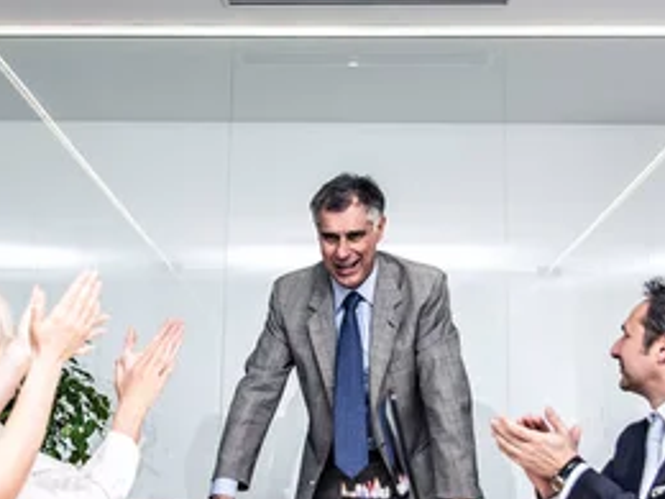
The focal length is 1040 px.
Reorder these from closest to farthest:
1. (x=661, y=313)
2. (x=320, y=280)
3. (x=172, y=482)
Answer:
(x=661, y=313)
(x=320, y=280)
(x=172, y=482)

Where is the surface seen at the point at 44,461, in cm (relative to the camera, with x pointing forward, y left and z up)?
(217, 60, -45)

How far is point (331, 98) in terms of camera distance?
4782 millimetres

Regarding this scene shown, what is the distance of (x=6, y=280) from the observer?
4.71 meters

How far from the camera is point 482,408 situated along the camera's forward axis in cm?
457

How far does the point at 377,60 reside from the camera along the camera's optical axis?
4.70 m

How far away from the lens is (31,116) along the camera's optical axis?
15.9 ft

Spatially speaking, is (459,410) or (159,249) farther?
(159,249)

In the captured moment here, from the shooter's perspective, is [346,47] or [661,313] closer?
[661,313]

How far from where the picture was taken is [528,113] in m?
4.81

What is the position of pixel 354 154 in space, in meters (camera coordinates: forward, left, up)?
(4.82, -0.10, 0.44)

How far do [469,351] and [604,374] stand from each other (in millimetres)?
607

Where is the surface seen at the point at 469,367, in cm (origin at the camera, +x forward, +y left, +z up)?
(459, -61, -52)

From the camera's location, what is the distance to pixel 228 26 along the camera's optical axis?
15.2 ft

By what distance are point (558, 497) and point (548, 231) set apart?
111 inches

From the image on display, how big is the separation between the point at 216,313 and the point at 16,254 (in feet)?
3.17

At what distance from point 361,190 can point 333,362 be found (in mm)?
538

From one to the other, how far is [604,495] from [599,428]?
274 cm

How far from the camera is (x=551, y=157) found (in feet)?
15.8

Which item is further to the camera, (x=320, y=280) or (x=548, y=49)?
(x=548, y=49)

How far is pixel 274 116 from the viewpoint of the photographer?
15.8ft

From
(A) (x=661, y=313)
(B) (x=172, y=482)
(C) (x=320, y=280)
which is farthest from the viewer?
(B) (x=172, y=482)

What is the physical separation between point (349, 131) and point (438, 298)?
1.75 meters
